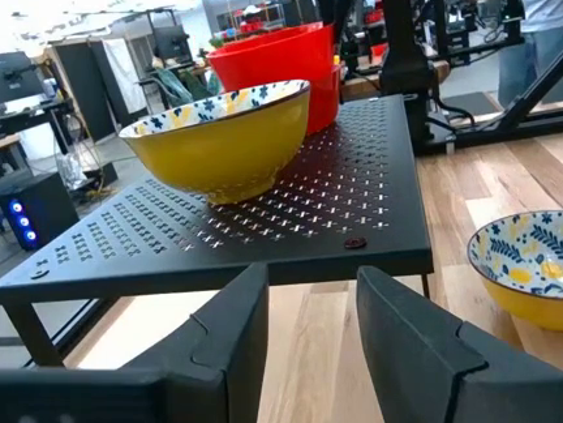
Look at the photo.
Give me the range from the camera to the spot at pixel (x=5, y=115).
approximately 3.366 m
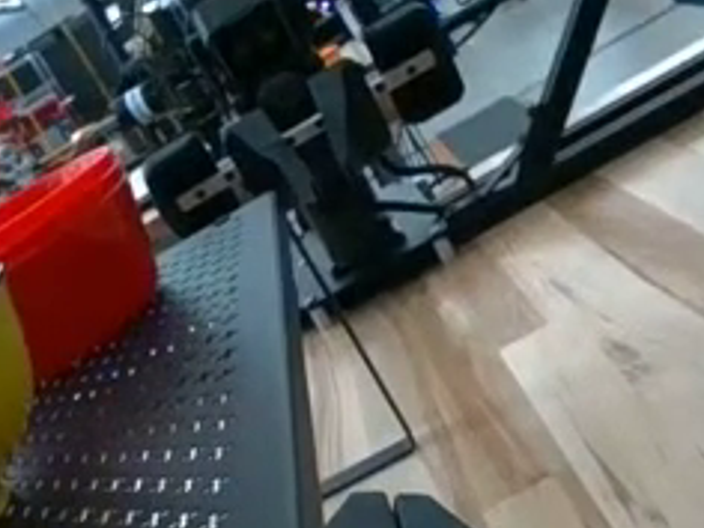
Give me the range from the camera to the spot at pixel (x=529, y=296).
approximately 0.614 m
